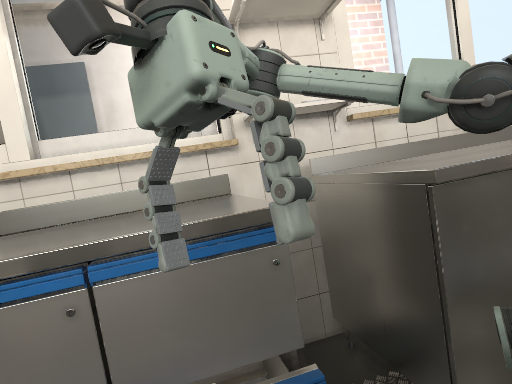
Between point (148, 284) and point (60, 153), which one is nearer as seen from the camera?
point (148, 284)

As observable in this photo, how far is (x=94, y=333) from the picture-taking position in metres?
0.705

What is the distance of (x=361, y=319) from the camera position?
136.8 cm

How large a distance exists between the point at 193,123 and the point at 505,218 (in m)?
1.047

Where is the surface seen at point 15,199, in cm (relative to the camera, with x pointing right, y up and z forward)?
(-102.3, -3.2, 138.4)

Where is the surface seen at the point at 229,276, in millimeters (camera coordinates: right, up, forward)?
(-63, -202, 778)

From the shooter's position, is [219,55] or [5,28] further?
[5,28]

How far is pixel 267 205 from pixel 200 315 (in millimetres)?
307

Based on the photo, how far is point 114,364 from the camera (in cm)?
71.7

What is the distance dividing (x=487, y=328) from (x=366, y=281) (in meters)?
0.413

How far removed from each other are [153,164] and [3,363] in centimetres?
69.5

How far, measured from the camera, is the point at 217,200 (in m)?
1.255

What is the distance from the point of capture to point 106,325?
711 millimetres

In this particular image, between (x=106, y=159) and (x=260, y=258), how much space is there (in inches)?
36.94

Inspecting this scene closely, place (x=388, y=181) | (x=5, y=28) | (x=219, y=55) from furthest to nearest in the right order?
(x=5, y=28) > (x=388, y=181) > (x=219, y=55)

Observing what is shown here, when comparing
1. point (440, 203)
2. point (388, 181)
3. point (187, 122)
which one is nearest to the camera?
point (187, 122)

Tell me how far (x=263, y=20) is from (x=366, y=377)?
1686mm

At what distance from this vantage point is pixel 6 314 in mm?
662

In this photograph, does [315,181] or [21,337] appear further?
[315,181]

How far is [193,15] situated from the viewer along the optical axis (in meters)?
0.210

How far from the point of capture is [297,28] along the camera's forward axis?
1.633 meters

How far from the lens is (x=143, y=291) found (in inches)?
28.69

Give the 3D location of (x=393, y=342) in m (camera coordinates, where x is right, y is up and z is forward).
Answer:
(0.496, -0.543, 1.173)
